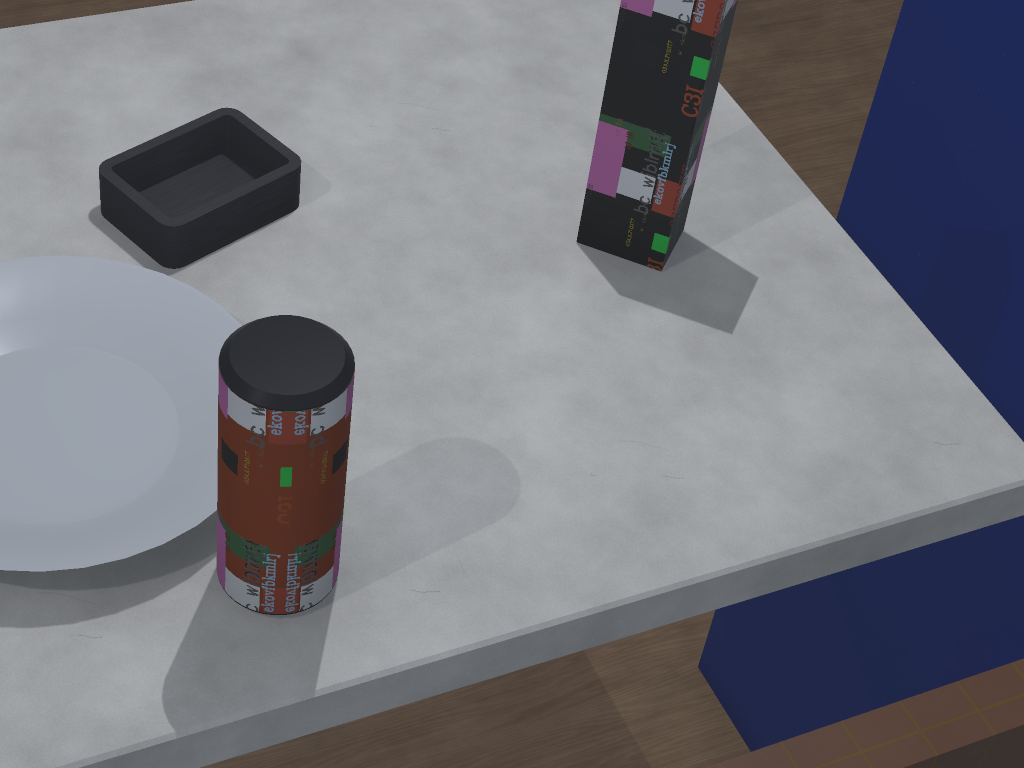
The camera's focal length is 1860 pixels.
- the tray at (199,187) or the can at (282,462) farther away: tray
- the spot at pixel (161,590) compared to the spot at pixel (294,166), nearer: spot at pixel (161,590)
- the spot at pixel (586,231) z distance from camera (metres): 0.995
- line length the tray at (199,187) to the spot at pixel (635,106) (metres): 0.240
